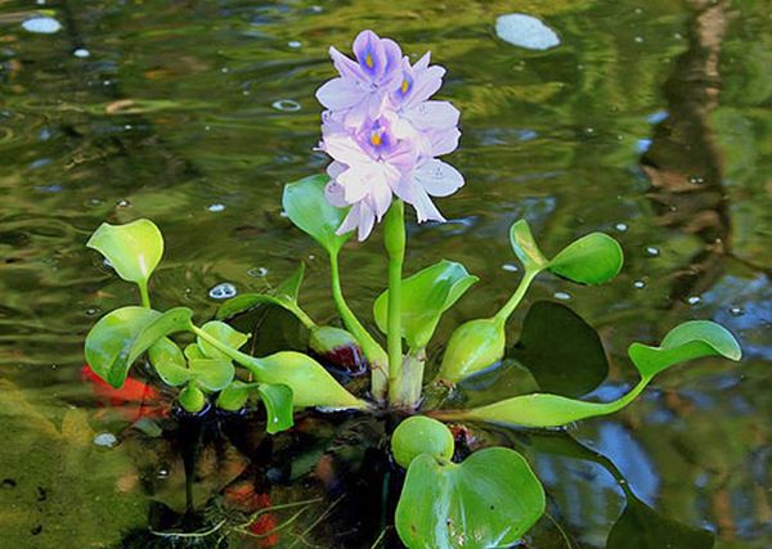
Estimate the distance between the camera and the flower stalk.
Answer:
96.1 centimeters
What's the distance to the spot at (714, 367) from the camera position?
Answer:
108.9 centimeters
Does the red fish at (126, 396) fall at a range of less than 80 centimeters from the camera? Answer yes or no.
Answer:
no
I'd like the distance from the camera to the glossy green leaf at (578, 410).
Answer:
96.1 centimeters
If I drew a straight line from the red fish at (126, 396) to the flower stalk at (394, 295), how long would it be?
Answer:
19.2 centimeters
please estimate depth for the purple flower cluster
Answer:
87.4 centimeters
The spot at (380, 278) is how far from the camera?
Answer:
116.8 centimeters
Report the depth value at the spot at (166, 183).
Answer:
130.6 centimeters
